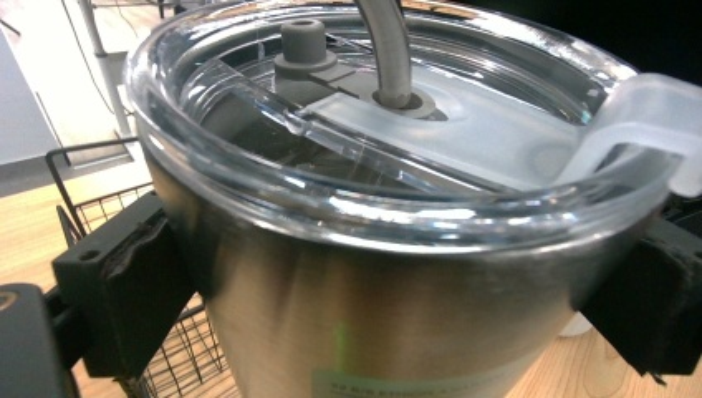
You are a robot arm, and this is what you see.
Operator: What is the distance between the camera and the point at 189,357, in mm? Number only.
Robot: 255
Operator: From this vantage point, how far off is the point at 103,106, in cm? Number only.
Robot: 198.4
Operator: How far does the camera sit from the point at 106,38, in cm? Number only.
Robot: 164.1
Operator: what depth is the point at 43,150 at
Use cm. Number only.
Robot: 144.8
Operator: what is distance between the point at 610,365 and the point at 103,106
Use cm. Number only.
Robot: 241.4
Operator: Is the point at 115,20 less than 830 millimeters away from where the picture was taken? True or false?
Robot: False.
